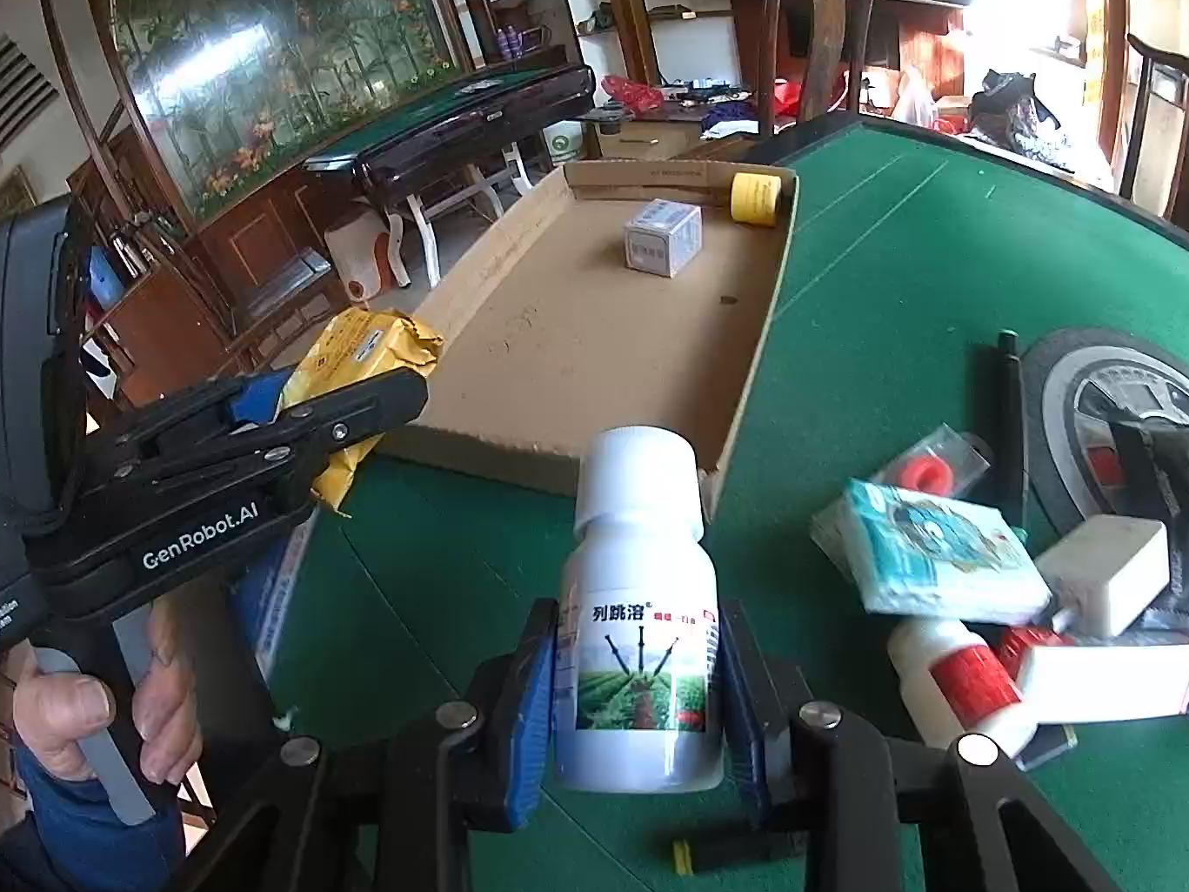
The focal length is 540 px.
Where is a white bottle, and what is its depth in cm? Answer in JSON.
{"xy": [638, 625], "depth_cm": 9.6}
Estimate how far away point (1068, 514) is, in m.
0.192
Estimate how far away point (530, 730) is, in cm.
7.8
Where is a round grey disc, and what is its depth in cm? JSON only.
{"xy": [1069, 372], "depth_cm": 24.2}
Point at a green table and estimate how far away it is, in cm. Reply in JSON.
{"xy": [904, 251], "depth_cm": 34.4}
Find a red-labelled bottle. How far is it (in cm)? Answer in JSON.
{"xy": [965, 681], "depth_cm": 12.9}
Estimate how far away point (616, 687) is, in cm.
9.1
